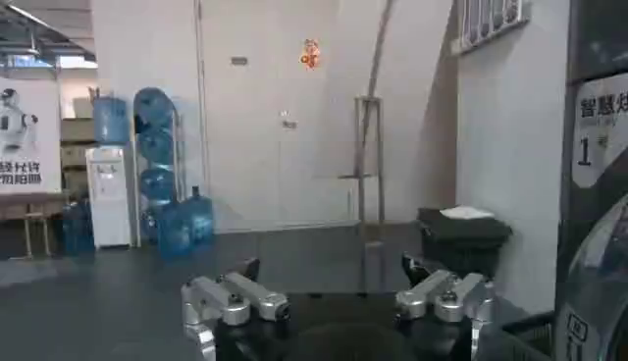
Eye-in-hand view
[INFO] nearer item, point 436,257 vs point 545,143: Point 545,143
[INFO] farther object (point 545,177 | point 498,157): Point 498,157
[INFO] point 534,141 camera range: 1.54 m
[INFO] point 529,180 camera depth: 1.55 m
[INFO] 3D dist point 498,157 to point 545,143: 0.30 m
